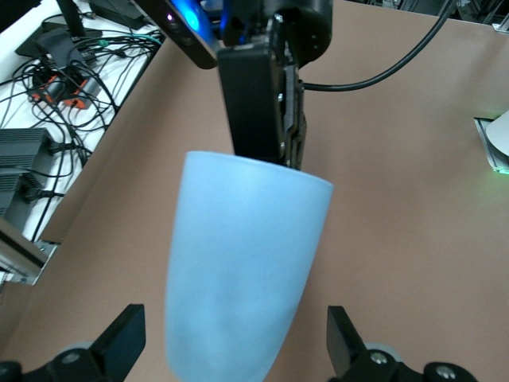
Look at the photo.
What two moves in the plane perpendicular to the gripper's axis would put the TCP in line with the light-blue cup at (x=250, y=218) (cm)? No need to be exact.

Aligning the claw with the light-blue cup at (x=250, y=218) in gripper coordinates takes 1 cm to the right and 5 cm up.

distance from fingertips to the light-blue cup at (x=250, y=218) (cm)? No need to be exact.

The straight-line distance between the gripper tips and the light-blue cup at (x=250, y=218) is 5 cm.

